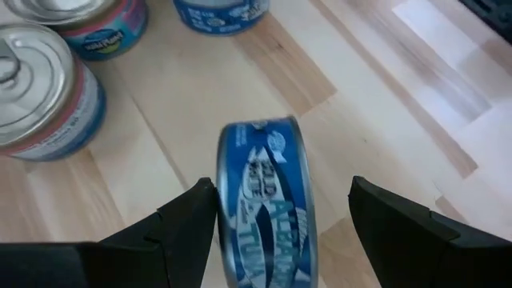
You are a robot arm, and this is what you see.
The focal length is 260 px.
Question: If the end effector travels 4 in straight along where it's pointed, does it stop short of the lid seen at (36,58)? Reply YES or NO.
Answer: NO

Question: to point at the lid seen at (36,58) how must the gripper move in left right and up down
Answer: left 5.9 in, up 2.1 in

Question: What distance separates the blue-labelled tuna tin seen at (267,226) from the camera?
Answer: ~3.6 in

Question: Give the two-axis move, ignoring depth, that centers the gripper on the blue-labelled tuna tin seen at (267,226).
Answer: left 0.3 in, down 0.1 in

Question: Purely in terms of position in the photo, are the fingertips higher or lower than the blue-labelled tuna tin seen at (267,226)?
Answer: higher

